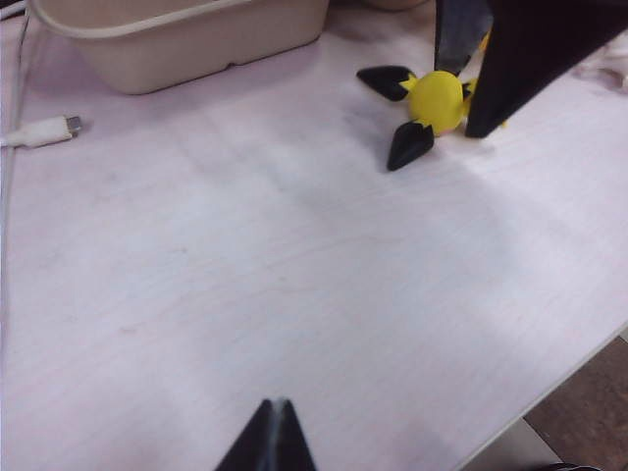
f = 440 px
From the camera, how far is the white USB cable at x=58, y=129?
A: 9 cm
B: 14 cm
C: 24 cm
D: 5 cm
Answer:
C
